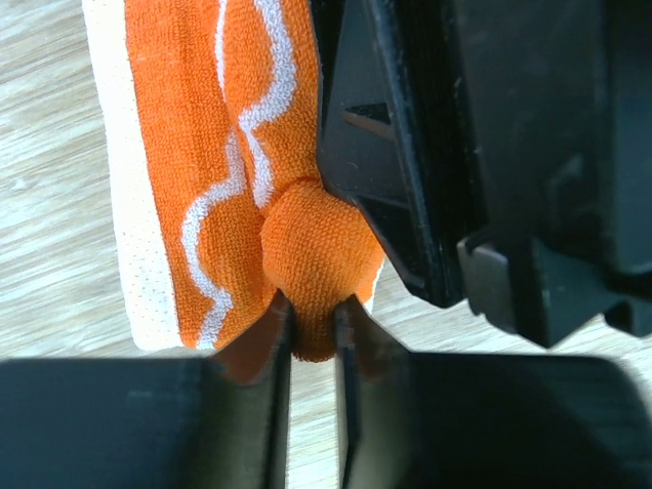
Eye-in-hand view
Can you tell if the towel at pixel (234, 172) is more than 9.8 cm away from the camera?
Yes
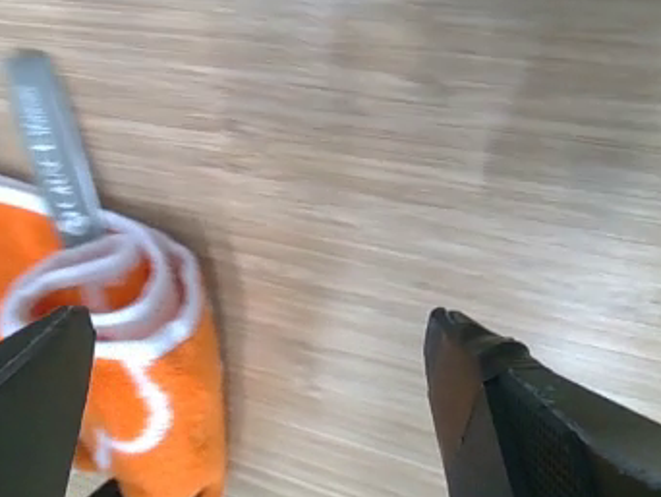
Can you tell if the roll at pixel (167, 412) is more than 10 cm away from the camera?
Yes
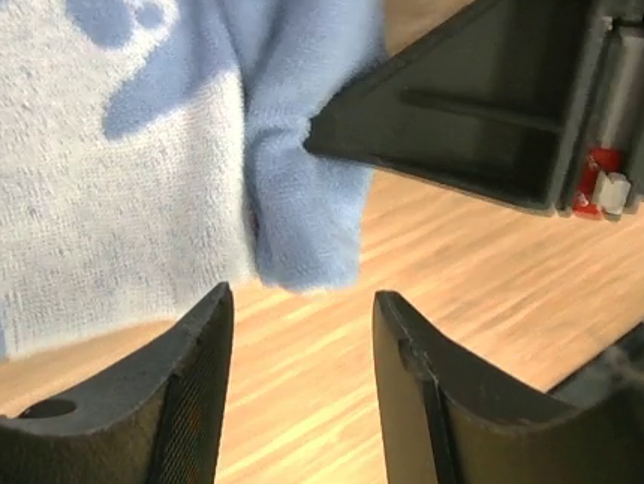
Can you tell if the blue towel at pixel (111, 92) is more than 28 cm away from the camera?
No
